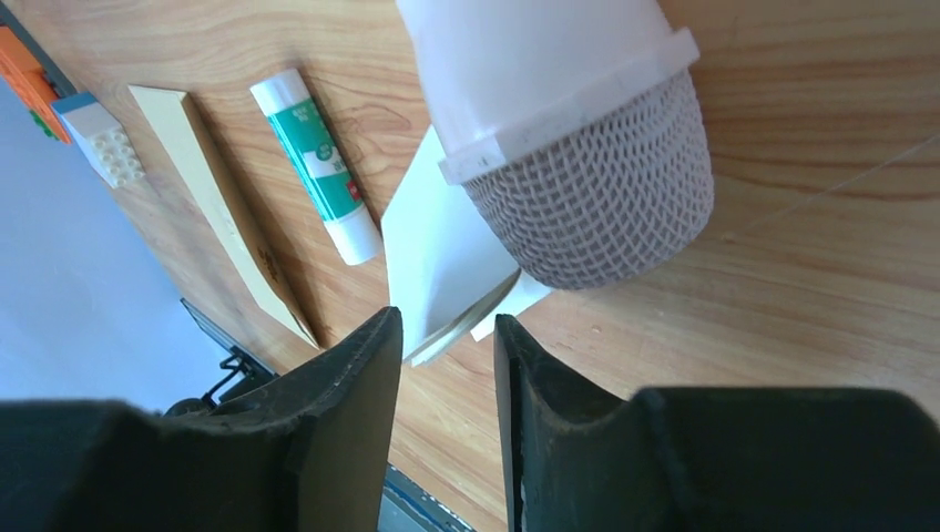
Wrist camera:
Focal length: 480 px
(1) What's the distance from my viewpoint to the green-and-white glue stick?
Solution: Around 179 mm.
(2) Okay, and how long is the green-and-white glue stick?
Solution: Approximately 81 mm.
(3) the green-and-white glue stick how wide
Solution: 18 mm, roughly.
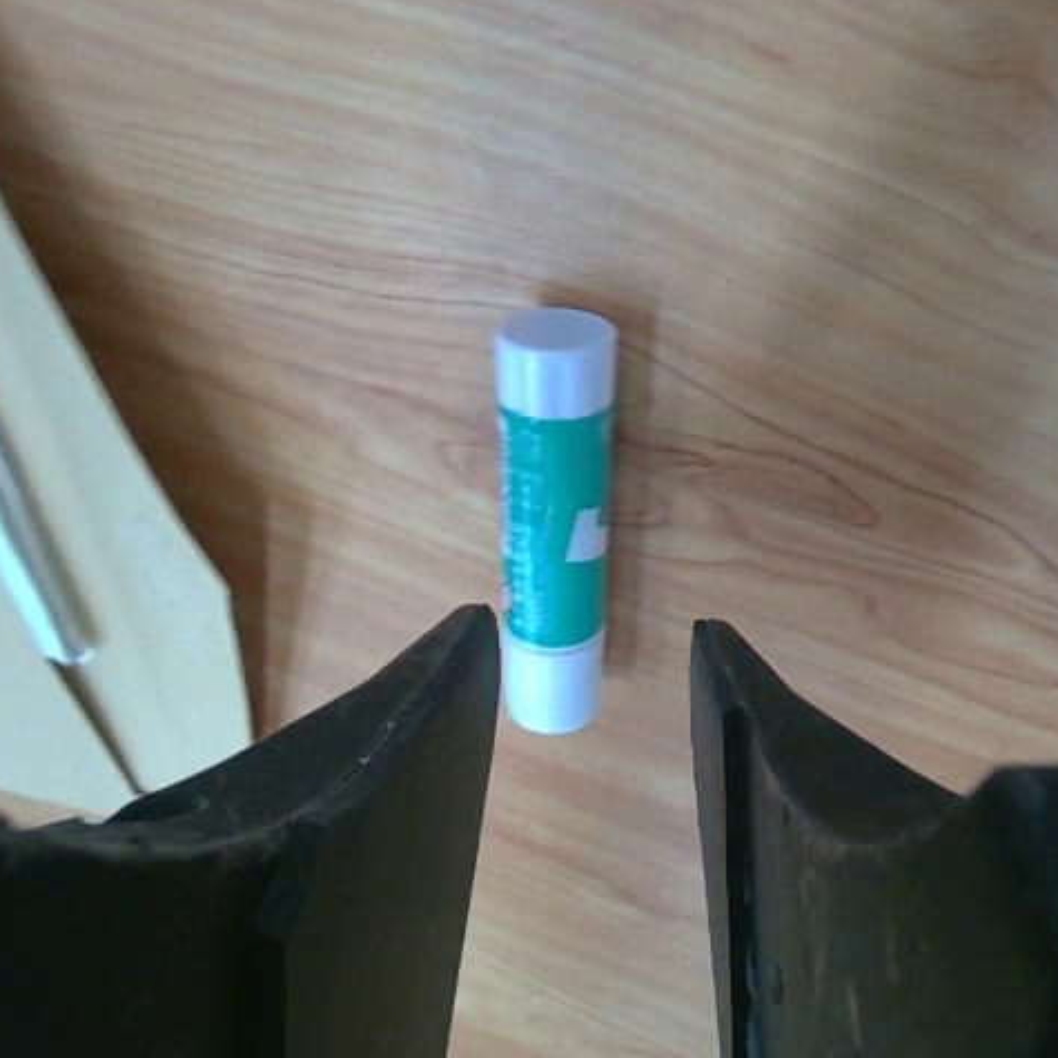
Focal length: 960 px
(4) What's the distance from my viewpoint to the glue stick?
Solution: Around 151 mm.
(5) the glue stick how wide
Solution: 18 mm, roughly.
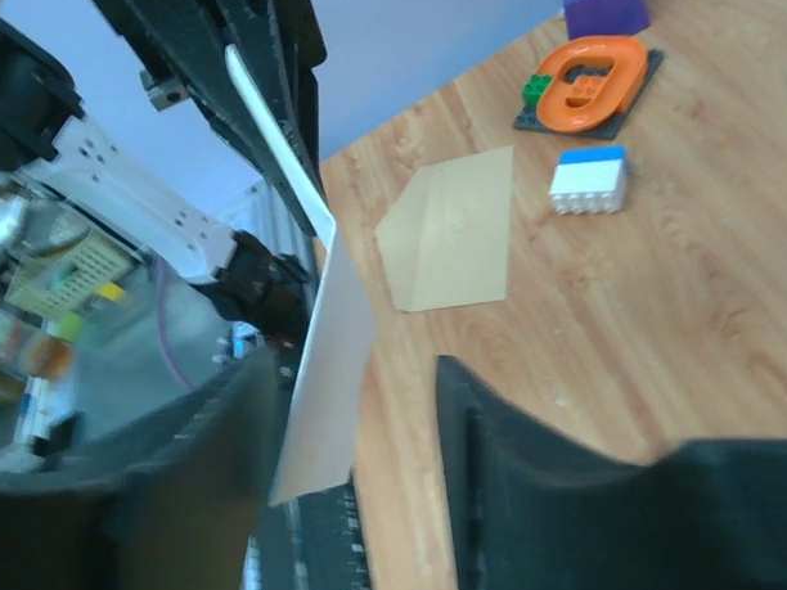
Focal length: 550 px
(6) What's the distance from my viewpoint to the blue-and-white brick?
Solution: Around 550 mm.
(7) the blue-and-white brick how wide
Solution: 68 mm, roughly.
